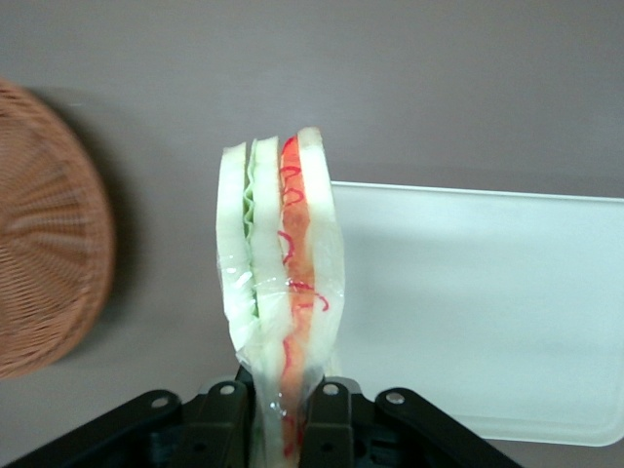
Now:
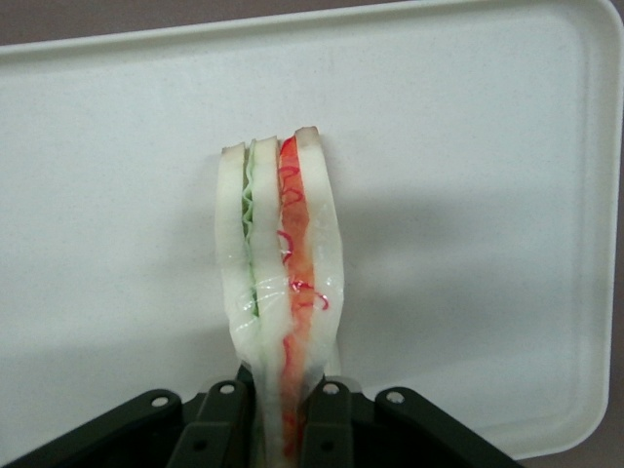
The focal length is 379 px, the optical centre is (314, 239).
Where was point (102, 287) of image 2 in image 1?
[374, 298]
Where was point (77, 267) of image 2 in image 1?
[365, 285]
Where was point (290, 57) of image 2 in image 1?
[501, 206]
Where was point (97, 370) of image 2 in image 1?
[356, 339]
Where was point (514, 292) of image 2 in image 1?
[591, 348]
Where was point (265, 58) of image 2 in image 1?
[489, 204]
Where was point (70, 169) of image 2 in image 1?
[379, 238]
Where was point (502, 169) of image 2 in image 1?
[599, 281]
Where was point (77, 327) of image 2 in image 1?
[354, 315]
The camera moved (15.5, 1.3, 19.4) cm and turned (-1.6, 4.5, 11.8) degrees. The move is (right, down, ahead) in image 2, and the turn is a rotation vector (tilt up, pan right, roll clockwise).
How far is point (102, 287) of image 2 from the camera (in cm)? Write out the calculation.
In image 1: (374, 298)
Lens distortion: small
With the camera's turn undone = (374, 298) rotated by (1.6, -4.5, -11.8) degrees = (353, 276)
Parallax in x = 353 - 102 = 251 px
Pixels from centre = 353 - 314 = 39 px
Depth = (focal length × move right - pixels from centre × move ahead) / parallax = (379 × 15.5 - 39 × 19.4) / 251 = (5874.5 - 756.6) / 251 = 5117.9 / 251 = 20.4 cm
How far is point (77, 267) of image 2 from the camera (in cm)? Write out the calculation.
In image 1: (365, 285)
Lens distortion: small
With the camera's turn undone = (365, 285) rotated by (1.6, -4.5, -11.8) degrees = (342, 266)
Parallax in x = 342 - 77 = 265 px
Pixels from centre = 342 - 314 = 28 px
Depth = (focal length × move right - pixels from centre × move ahead) / parallax = (379 × 15.5 - 28 × 19.4) / 265 = (5874.5 - 543.2) / 265 = 5331.3 / 265 = 20.1 cm
